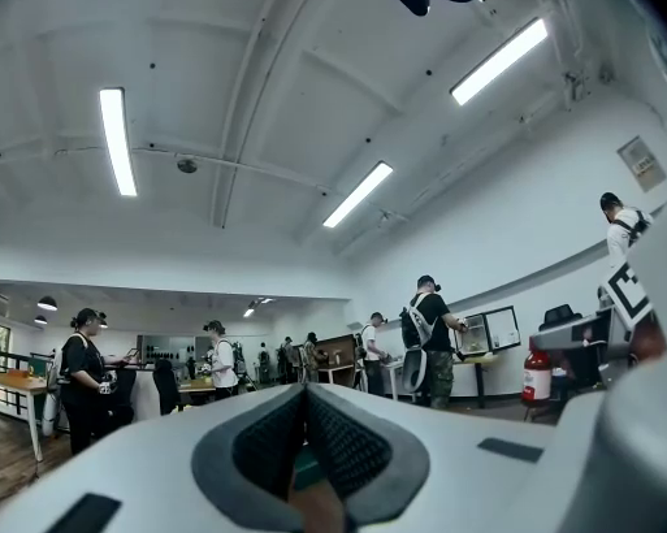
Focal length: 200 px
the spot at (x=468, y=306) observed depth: 8.5ft
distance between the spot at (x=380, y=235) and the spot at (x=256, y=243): 7.8ft
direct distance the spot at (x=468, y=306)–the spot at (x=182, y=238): 14.8ft
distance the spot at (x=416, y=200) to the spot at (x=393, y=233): 2.8ft
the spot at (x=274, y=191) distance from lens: 9.4ft
